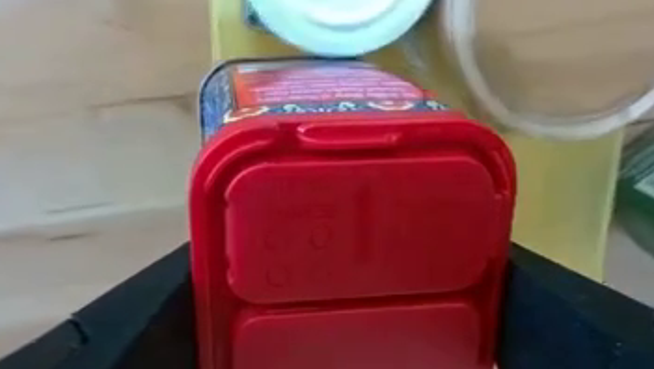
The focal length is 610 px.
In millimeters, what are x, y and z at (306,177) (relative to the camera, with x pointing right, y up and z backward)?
(-3, 1, -80)

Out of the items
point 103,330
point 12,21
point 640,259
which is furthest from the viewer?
point 640,259

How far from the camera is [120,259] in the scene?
265 mm

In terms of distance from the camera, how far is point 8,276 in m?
0.26

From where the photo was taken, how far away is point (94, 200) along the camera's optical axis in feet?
0.84

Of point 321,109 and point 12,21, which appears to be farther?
point 12,21

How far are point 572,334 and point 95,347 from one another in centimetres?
5.8

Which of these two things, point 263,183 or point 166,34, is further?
point 166,34

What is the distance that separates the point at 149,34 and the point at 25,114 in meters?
0.06

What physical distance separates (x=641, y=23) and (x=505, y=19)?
0.101 ft

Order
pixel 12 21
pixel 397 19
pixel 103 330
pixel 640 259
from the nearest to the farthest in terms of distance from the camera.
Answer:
pixel 103 330
pixel 397 19
pixel 12 21
pixel 640 259

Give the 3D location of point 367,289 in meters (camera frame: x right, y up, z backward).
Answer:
(0.006, -0.015, -0.087)

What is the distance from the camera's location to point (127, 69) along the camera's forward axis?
0.780 ft

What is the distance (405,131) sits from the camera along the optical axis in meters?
0.08

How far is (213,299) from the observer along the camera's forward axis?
85 mm

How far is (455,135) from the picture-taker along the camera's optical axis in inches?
3.25

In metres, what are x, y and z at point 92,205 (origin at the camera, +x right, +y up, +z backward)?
(-0.101, -0.009, -0.256)

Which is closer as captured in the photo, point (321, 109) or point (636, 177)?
point (321, 109)

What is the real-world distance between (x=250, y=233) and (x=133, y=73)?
0.586 ft

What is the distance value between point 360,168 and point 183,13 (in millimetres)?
175

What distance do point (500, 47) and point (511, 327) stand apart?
0.07 meters

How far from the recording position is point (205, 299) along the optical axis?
8.5cm

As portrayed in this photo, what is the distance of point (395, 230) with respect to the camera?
0.08 m
